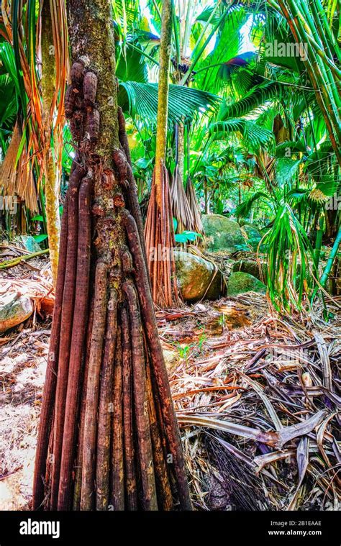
What's your best estimate of how long the mossy rock located at (196, 277) is?
a) 141 centimetres
b) 36 centimetres
c) 19 centimetres
d) 72 centimetres
=> d
